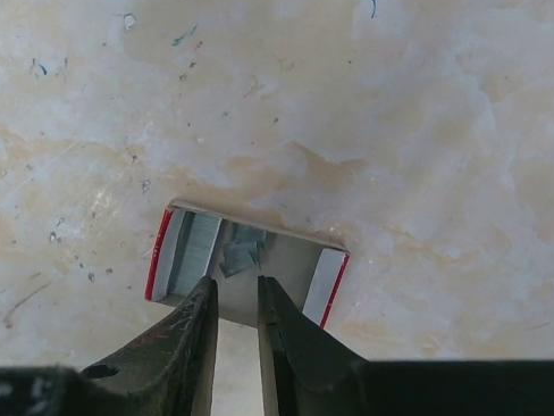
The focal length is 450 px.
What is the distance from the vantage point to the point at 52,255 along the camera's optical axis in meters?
0.165

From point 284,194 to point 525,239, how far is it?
0.308ft

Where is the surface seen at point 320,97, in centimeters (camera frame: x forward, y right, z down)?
(15.9, 1.5, -3.9)

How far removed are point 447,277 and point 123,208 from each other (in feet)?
0.417

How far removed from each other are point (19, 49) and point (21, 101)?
0.018 m

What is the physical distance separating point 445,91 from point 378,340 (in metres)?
0.098

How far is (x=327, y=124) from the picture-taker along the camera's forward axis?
0.161m

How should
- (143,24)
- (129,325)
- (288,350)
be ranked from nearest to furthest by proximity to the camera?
(288,350) → (143,24) → (129,325)

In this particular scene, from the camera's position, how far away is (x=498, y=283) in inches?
6.97

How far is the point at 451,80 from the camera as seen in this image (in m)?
0.161

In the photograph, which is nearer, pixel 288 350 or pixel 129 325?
pixel 288 350

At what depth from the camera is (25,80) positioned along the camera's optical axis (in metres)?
0.152

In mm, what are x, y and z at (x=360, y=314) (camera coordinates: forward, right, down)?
(176, 33, 42)

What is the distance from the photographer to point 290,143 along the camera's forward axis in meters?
0.162

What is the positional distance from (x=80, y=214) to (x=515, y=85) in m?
0.164

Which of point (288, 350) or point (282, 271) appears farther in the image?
point (282, 271)

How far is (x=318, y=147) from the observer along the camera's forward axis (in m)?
0.163

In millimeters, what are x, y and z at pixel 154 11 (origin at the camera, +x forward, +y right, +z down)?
(151, -42, -67)

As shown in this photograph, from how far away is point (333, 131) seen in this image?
0.162 m

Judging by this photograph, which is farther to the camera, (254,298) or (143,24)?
(254,298)

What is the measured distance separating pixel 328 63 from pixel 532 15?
0.071 metres

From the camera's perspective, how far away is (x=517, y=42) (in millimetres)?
160

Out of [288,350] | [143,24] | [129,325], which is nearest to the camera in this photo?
[288,350]
